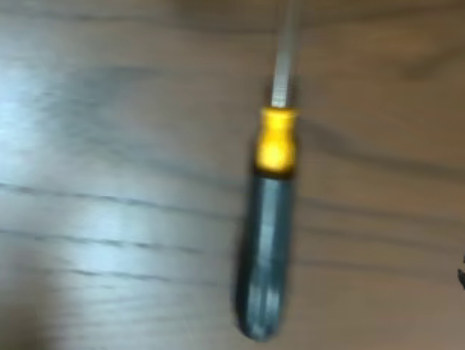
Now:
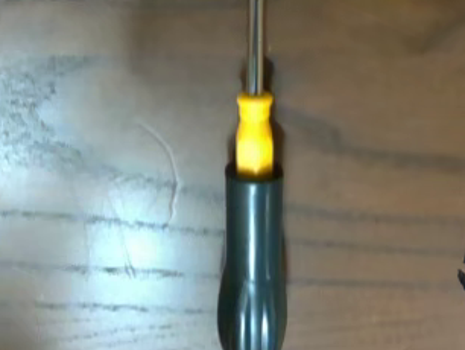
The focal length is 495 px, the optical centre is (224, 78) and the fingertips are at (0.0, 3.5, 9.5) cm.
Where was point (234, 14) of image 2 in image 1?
[265, 40]
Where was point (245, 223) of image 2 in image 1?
[261, 212]
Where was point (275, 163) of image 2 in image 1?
[294, 164]
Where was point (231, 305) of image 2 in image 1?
[245, 279]
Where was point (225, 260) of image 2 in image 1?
[241, 242]
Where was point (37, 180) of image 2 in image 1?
[89, 167]
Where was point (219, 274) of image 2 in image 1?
[234, 253]
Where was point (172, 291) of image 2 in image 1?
[192, 265]
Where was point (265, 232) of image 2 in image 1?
[278, 220]
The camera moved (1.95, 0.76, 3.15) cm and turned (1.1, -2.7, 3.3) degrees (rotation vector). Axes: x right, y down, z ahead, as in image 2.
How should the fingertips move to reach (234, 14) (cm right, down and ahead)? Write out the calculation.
In image 1: (265, 40)
Lens distortion: small
Corrected for the turn = (265, 40) rotated by (-1.1, 2.7, -3.3) degrees = (287, 46)
Parallax in x = 287 − 234 = 53 px
Pixels from centre = 287 − 224 = 63 px
Depth = (focal length × move right − pixels from centre × move ahead) / parallax = (495 × 1.95 − 63 × 3.15) / 53 = (965.25 − 198.45) / 53 = 766.8 / 53 = 14.5 cm
Right of the camera = (x − centre x) × depth / focal length = (234 − 224) × 14.5 / 495 = 0.3 cm
Down from the camera = (y − centre y) × depth / focal length = (14 − 78) × 14.5 / 495 = -1.9 cm
Offset = (right, down, depth) − fingertips = (0.3, -1.9, 14.5) − (0.0, 3.5, 9.5) = (0.3, -5.4, 5.0) cm
Is that point where the fingertips would close? no
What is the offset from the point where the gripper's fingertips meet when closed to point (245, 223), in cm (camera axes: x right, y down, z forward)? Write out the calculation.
In image 1: (261, 212)
Lens distortion: small
Corrected for the turn = (261, 212) rotated by (-1.1, 2.7, -3.3) degrees = (293, 220)
Parallax in x = 293 − 245 = 48 px
Pixels from centre = 293 − 224 = 69 px
Depth = (focal length × move right − pixels from centre × move ahead) / parallax = (495 × 1.95 − 69 × 3.15) / 48 = (965.25 − 217.35) / 48 = 747.9 / 48 = 15.6 cm
Right of the camera = (x − centre x) × depth / focal length = (245 − 224) × 15.6 / 495 = 0.7 cm
Down from the camera = (y − centre y) × depth / focal length = (223 − 78) × 15.6 / 495 = 4.6 cm
Offset = (right, down, depth) − fingertips = (0.7, 4.6, 15.6) − (0.0, 3.5, 9.5) = (0.7, 1.1, 6.1) cm
Is that point where the fingertips would close? no
